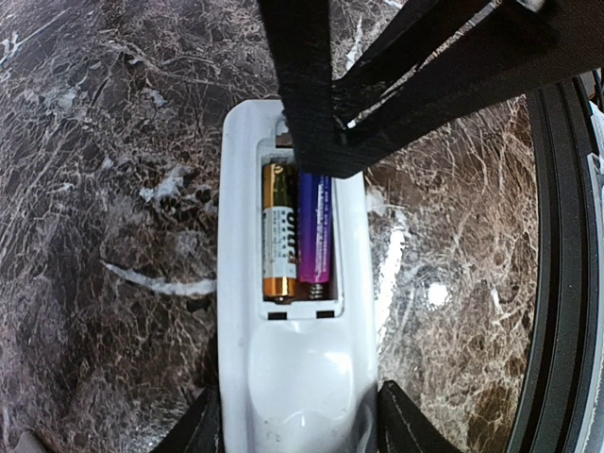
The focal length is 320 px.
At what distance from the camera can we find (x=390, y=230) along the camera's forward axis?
0.398 ft

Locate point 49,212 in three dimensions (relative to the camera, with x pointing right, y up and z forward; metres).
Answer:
(-0.101, 0.006, 0.108)

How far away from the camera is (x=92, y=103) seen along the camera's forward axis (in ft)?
0.411

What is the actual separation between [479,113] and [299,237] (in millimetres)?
129

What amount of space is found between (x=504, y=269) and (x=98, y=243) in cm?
16.8

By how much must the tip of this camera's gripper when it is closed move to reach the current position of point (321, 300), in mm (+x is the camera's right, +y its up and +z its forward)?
(5, 33, 1)

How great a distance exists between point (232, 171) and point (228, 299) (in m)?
0.040

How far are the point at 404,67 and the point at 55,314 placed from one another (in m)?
0.139

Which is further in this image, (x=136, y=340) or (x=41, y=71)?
(x=41, y=71)

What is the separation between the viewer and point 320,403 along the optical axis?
0.081 meters

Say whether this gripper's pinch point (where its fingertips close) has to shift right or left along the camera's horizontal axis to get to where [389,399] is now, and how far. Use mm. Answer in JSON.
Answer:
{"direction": "right", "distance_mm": 25}

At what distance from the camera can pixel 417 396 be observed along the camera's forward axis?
10.3 centimetres

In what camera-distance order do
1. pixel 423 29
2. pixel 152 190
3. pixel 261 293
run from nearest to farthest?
pixel 423 29 → pixel 261 293 → pixel 152 190

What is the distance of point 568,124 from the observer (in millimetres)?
161

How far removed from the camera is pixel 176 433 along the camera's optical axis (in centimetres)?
6.3

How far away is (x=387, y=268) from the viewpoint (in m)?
0.117

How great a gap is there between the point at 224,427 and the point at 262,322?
0.034m

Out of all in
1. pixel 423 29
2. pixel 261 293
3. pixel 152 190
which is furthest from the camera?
pixel 152 190

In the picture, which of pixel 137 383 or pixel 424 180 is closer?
pixel 137 383

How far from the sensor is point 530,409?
103 millimetres

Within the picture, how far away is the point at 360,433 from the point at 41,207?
0.482ft

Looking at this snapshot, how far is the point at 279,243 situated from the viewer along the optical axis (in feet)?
0.312

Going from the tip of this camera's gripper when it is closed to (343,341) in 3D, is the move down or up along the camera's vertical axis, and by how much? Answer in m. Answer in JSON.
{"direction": "up", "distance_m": 0.022}

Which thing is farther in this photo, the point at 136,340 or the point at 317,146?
the point at 136,340

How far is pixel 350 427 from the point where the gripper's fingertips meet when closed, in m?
0.019

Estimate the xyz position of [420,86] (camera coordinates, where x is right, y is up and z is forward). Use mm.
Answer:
(26, 29, 58)

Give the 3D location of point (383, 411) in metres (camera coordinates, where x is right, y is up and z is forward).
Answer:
(0.027, -0.055, 0.085)
